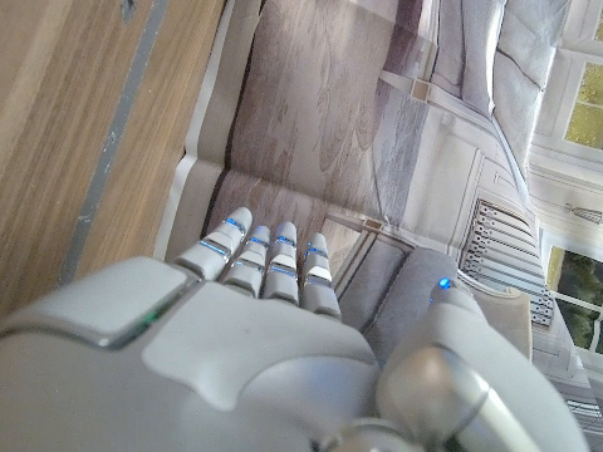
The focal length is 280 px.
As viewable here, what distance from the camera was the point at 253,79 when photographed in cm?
35.9

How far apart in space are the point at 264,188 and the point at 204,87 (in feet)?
0.459

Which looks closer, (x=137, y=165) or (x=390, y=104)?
(x=137, y=165)

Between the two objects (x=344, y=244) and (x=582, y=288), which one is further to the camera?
(x=582, y=288)

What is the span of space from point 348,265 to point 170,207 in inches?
9.26

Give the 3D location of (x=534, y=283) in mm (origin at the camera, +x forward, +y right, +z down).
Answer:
(395, 356, 81)

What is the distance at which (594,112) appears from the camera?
0.510 metres

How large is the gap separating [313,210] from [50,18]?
264 mm

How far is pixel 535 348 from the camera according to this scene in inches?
15.85

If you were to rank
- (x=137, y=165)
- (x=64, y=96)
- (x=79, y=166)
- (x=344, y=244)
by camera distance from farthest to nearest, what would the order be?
1. (x=344, y=244)
2. (x=137, y=165)
3. (x=79, y=166)
4. (x=64, y=96)

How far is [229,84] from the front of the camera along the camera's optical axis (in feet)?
1.189

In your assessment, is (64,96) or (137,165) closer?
(64,96)

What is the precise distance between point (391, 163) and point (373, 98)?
83 mm

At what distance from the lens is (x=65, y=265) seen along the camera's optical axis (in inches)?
8.74

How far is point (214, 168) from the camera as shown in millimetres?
370

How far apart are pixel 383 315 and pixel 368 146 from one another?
0.210m

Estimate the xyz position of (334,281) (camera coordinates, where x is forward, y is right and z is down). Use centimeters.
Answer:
(35.8, 4.4, 6.7)

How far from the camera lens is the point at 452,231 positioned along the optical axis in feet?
1.235

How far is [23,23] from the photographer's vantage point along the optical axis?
14.6 cm

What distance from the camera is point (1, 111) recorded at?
0.485 feet

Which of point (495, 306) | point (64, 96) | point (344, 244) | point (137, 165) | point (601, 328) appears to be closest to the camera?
point (64, 96)

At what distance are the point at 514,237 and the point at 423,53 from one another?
10.99 inches

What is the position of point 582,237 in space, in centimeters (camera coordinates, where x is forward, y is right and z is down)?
(50.8, 55.8, 2.2)
